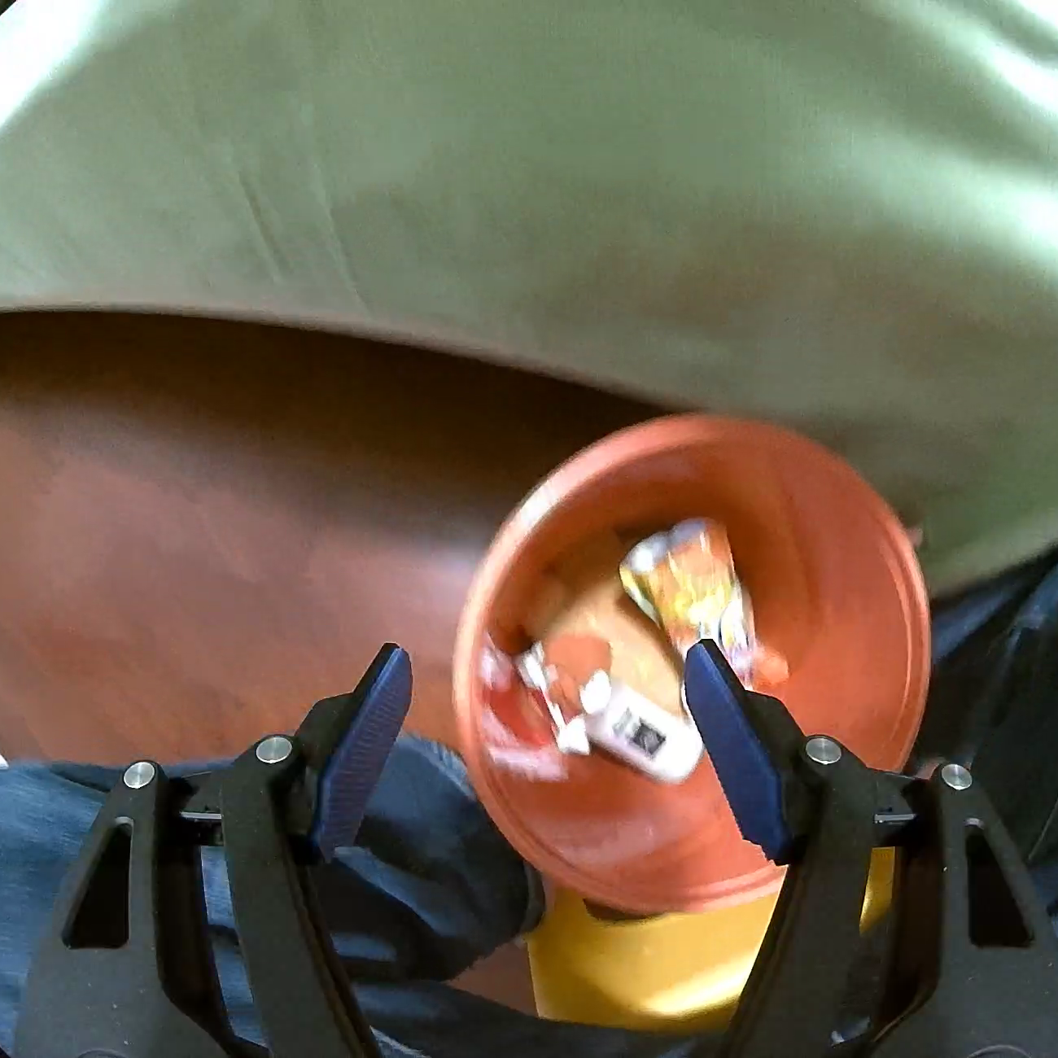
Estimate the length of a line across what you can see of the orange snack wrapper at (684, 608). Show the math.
Real span ≈ 5.8 cm
Edges: (652, 619), (742, 590)
Span in pixels = √((742 − 652)² + (619 − 590)²) = 95 px
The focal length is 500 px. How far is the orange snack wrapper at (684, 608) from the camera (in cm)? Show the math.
Depth = focal length × real span / span in pixels = 500 × 5.8 / 95 = 30.5 cm
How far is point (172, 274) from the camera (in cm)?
20.2
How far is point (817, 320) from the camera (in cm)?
14.4
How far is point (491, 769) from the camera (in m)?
0.182
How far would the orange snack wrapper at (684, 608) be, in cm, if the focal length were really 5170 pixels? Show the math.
Depth = focal length × real span / span in pixels = 5170 × 5.8 / 95 = 315.6 cm
